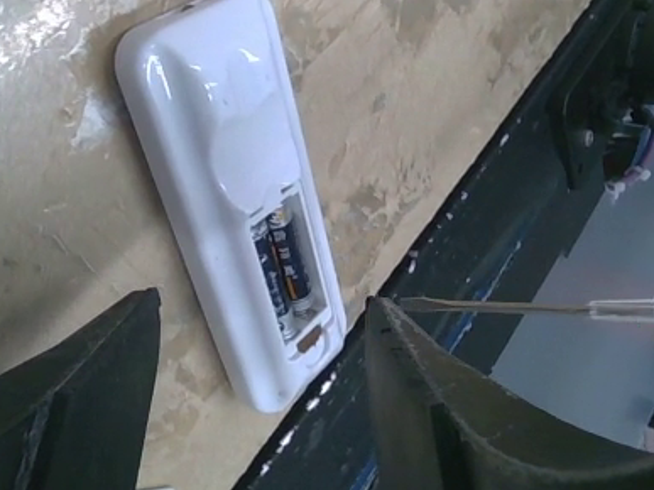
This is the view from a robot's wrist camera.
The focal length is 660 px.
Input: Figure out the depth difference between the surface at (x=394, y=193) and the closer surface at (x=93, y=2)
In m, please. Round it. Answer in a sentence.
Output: Relative to the surface at (x=93, y=2), the surface at (x=394, y=193) is further back by 0.12 m.
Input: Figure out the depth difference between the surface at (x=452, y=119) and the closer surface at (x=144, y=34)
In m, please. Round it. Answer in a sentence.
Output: Relative to the surface at (x=144, y=34), the surface at (x=452, y=119) is further back by 0.14 m.
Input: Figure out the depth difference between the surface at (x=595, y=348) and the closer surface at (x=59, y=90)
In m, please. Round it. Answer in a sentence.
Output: Relative to the surface at (x=59, y=90), the surface at (x=595, y=348) is further back by 0.37 m.
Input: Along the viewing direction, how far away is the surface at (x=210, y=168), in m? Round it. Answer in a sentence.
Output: The camera's distance to the surface at (x=210, y=168) comes out to 0.17 m.
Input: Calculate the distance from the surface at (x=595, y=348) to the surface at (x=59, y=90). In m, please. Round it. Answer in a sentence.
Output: The surface at (x=59, y=90) lies at a distance from the surface at (x=595, y=348) of about 0.47 m.
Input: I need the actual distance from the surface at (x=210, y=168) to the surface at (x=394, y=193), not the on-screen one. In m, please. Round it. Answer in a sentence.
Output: The direct distance between the surface at (x=210, y=168) and the surface at (x=394, y=193) works out to 0.12 m.
